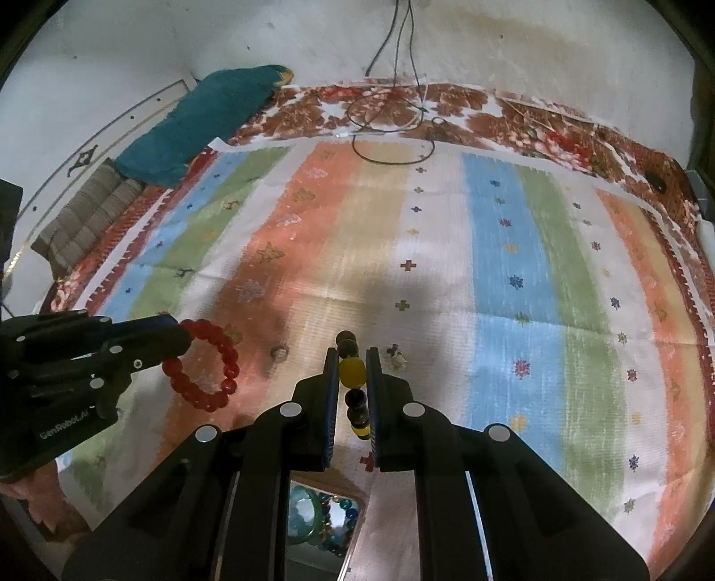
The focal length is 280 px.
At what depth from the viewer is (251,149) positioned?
0.603 m

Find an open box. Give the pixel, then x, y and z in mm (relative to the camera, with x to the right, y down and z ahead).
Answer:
(324,519), at (-27, 195, 177)

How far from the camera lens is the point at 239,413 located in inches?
9.59

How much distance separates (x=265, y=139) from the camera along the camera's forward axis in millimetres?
623

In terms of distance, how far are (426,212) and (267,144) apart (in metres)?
0.471

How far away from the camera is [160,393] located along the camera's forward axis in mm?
252

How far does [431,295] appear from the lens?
0.307 metres

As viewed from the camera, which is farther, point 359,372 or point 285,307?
point 285,307

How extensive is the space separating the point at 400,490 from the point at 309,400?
0.181 metres

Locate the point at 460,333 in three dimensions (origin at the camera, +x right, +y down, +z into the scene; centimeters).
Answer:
(11.0, 4.3, 27.5)

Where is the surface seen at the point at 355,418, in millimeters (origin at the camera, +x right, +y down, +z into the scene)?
(0, 58, 119)

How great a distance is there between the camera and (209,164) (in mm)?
586

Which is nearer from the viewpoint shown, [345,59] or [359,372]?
[359,372]

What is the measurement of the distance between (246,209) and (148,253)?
0.223 m

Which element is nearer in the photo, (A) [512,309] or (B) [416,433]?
(B) [416,433]

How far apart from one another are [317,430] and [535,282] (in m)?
0.338

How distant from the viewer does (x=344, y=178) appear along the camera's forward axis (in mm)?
462

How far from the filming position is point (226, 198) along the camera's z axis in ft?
1.556
